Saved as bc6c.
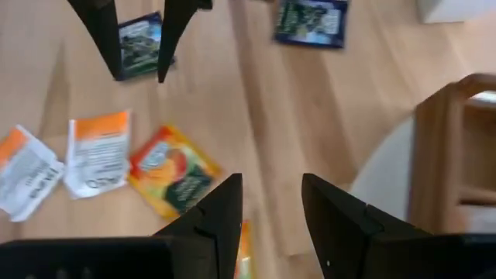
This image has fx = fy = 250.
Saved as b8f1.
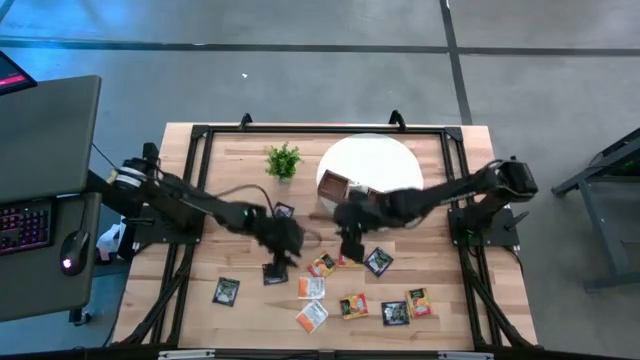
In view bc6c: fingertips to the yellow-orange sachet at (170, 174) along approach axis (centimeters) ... 11.3
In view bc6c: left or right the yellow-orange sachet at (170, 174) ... left
